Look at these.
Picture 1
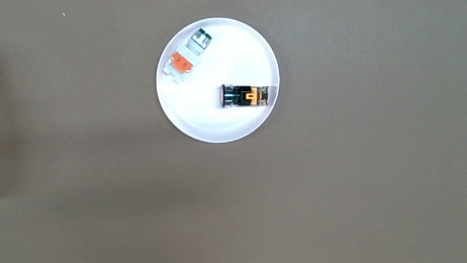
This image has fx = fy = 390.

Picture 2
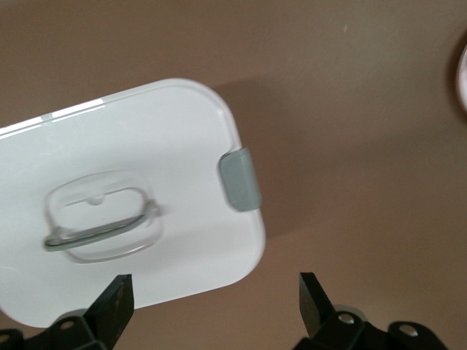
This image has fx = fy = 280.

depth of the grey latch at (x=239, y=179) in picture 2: 29.2 cm.
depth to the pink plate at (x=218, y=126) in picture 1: 61.5 cm.
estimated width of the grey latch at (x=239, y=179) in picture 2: 3.6 cm.
